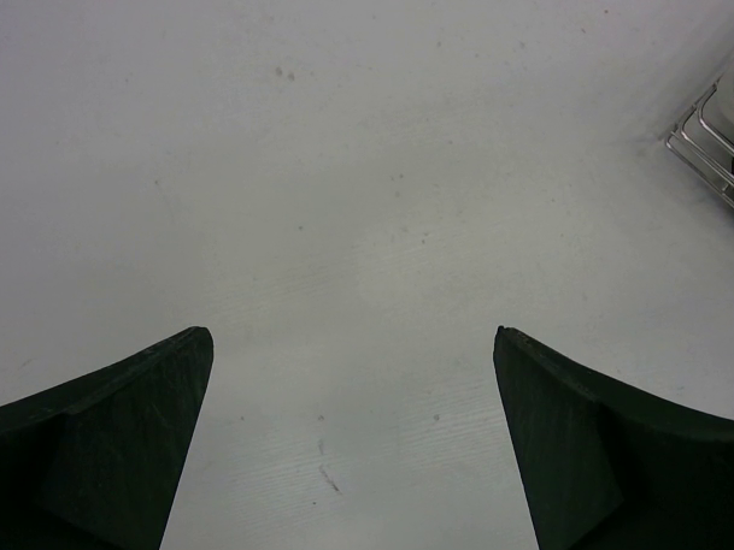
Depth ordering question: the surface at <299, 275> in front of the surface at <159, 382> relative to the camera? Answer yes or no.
No.
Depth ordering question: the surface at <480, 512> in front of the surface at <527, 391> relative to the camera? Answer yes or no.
No.
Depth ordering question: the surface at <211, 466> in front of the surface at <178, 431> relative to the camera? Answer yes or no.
No.
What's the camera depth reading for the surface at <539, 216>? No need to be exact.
397mm.
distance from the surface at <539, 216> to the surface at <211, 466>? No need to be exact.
334mm.
